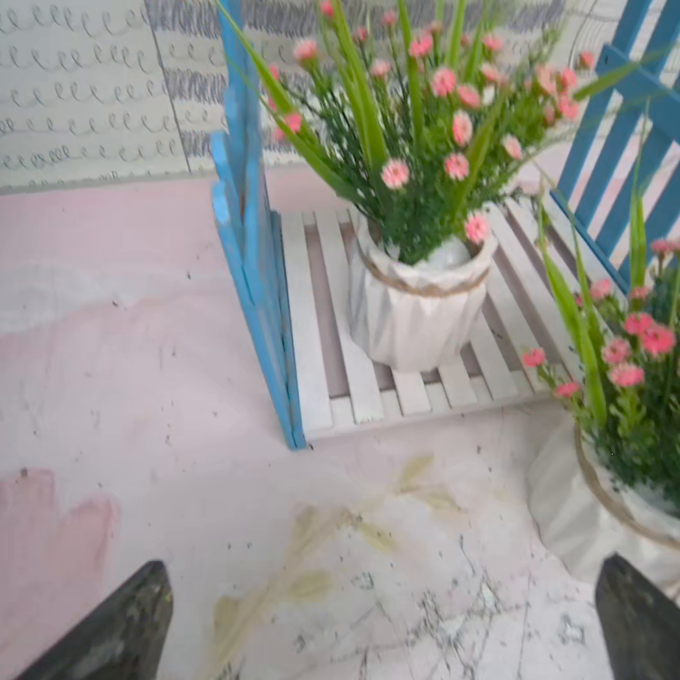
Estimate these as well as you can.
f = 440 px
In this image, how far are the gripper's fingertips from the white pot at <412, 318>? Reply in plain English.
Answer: From the end effector fingertips to the white pot at <412, 318> it is 0.175 m.
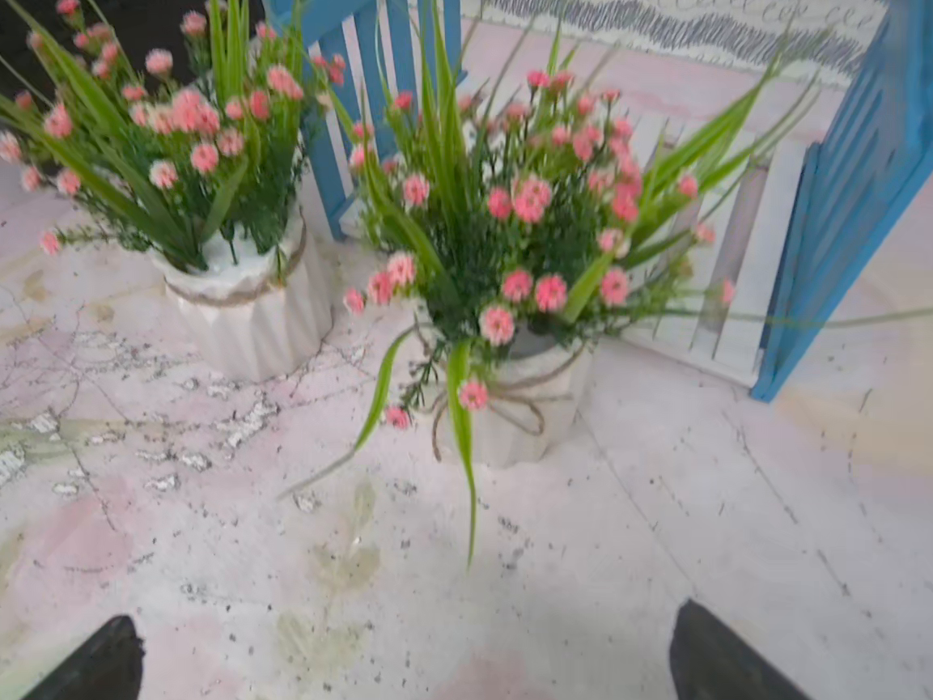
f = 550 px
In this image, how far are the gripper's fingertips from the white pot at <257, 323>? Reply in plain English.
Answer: From the end effector fingertips to the white pot at <257, 323> it is 0.228 m.
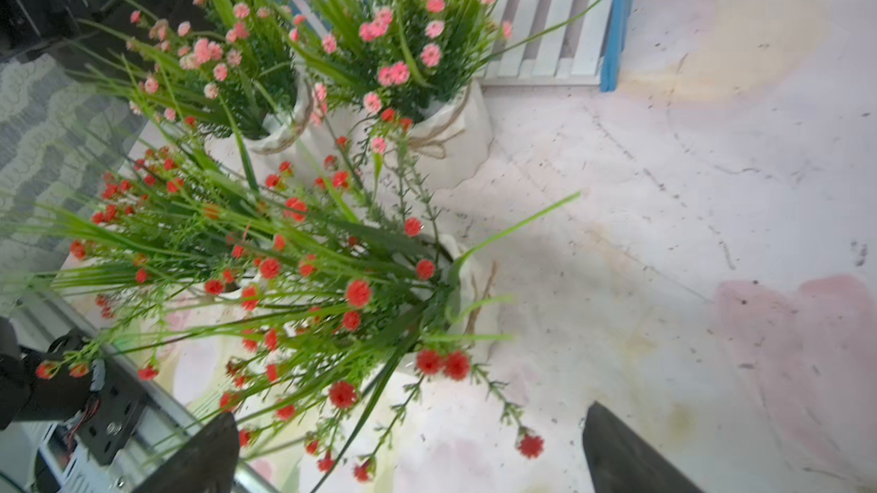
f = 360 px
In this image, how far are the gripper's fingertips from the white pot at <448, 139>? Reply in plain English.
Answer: From the end effector fingertips to the white pot at <448, 139> it is 0.215 m.
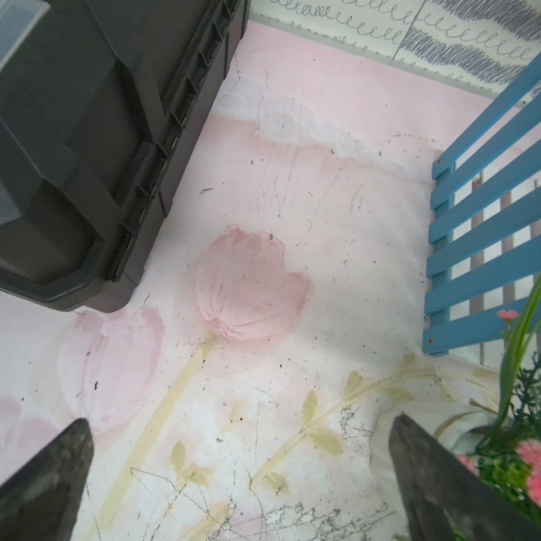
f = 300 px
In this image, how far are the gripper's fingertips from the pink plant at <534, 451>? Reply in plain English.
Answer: From the end effector fingertips to the pink plant at <534, 451> it is 0.108 m.
